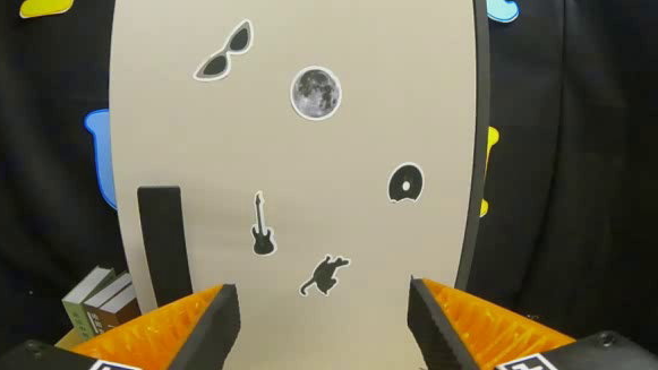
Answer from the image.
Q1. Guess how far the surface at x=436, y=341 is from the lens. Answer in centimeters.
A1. 11.3

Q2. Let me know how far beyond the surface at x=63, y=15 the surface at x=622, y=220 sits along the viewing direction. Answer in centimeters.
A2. 19.1

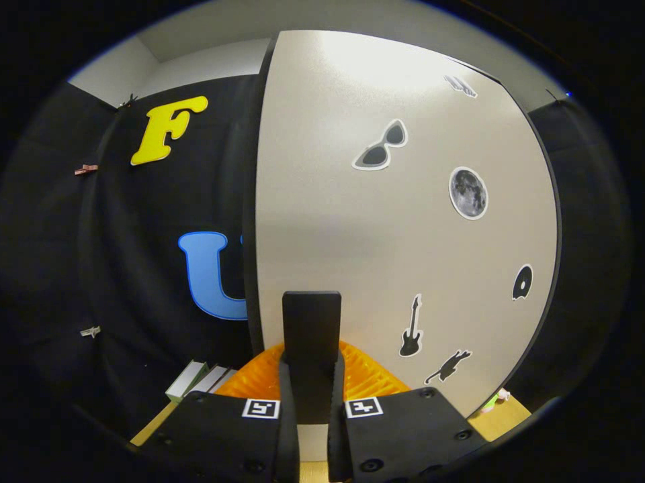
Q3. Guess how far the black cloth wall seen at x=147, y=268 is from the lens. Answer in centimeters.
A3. 53.2

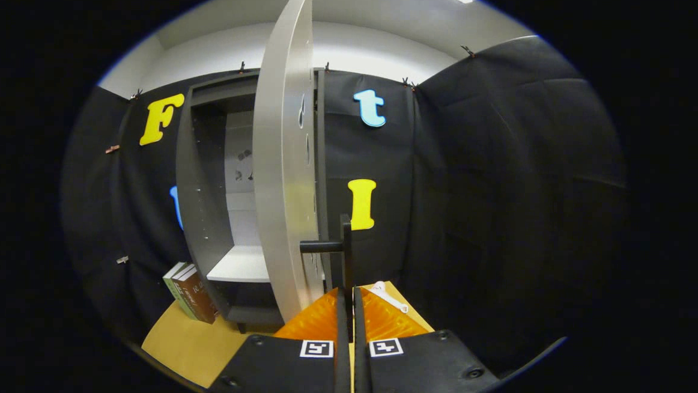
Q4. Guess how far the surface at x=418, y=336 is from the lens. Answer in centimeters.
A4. 6.1

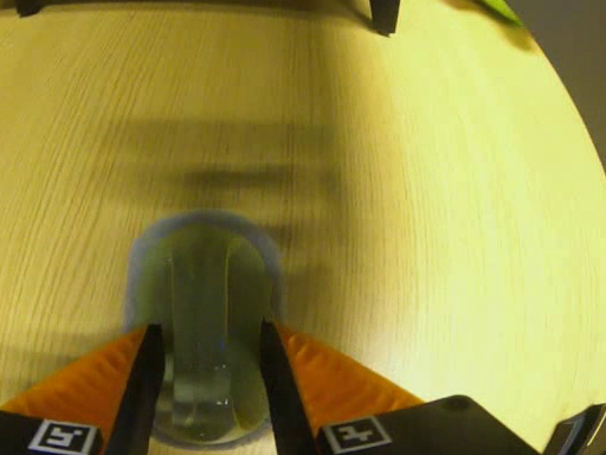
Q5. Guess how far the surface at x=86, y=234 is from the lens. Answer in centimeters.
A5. 18.2

